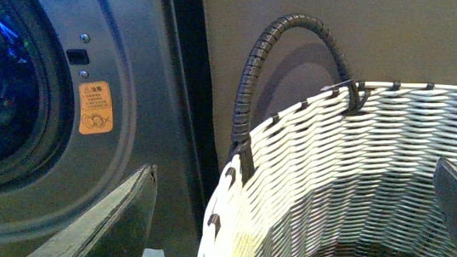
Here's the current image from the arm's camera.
Operator: In the direction the gripper is pointing, how far off is the basket @ (344, 140)?
Robot: 19.9 cm.
Operator: sideways offset the basket @ (344, 140) vs gripper
Robot: Right by 7.8 cm.
